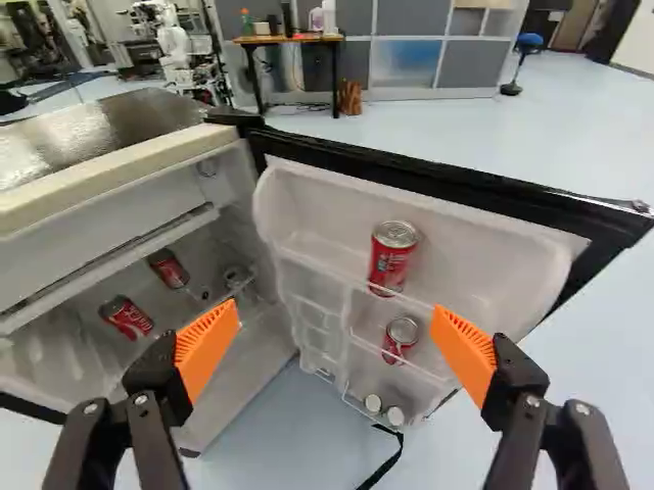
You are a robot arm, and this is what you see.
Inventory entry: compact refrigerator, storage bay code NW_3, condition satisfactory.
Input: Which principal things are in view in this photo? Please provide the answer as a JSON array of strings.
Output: ["open refrigerator", "refrigerator door with shelves", "red cans", "orange gripper fingers", "table", "stool", "white robot arm", "partition wall", "pale floor"]
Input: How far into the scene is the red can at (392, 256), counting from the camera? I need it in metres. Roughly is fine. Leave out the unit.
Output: 0.3
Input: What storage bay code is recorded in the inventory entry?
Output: The recorded storage bay code is NW_3.
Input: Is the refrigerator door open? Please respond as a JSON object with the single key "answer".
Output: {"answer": "yes"}
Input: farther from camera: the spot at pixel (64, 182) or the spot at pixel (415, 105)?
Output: spot at pixel (415, 105)
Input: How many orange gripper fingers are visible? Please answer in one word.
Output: Two
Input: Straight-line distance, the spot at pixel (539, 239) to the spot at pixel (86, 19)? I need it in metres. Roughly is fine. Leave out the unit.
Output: 8.5
